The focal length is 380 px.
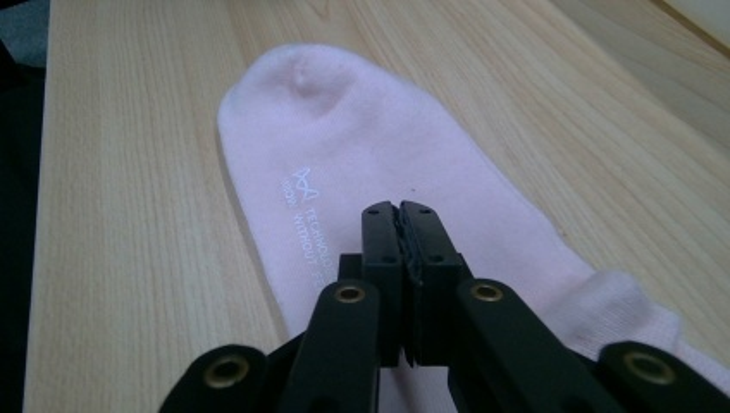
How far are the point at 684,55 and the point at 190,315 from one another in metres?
0.214

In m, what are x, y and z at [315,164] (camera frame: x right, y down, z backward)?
(-0.016, -0.014, -0.127)

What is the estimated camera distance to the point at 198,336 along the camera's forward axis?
10.6 cm

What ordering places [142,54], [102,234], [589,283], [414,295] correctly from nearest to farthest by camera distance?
[414,295] < [589,283] < [102,234] < [142,54]

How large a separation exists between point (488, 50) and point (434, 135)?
59 millimetres

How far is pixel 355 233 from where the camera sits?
0.107 m

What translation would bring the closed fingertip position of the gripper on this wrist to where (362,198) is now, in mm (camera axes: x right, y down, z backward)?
(-9, -9, -1)

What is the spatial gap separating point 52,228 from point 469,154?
14.4 cm

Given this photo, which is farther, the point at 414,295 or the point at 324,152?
the point at 324,152

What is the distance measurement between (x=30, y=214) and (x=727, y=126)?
25.4 cm

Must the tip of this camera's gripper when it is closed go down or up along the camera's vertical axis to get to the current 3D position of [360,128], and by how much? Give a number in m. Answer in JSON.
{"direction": "up", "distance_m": 0.034}

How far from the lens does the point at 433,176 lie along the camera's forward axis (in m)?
0.125

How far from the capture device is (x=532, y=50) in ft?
0.528

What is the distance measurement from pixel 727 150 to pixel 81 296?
0.221 metres

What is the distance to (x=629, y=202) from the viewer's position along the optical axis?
0.404 feet

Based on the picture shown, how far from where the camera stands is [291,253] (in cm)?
11.2

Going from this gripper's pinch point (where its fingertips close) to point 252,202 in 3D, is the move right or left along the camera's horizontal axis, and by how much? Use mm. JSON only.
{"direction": "left", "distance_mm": 47}

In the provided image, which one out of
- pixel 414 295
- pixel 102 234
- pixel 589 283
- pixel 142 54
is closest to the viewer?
pixel 414 295

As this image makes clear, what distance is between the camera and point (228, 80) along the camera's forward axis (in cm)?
15.8

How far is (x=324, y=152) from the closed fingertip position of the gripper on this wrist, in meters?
0.037

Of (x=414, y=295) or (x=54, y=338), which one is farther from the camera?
(x=54, y=338)

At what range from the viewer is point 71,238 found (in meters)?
0.123

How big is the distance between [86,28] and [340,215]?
171 mm

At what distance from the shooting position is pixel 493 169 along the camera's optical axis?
128 millimetres

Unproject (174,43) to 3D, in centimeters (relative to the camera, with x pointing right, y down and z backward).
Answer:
(-8.7, -7.5, -17.1)

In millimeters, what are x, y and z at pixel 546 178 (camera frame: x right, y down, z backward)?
(63, -10, -129)
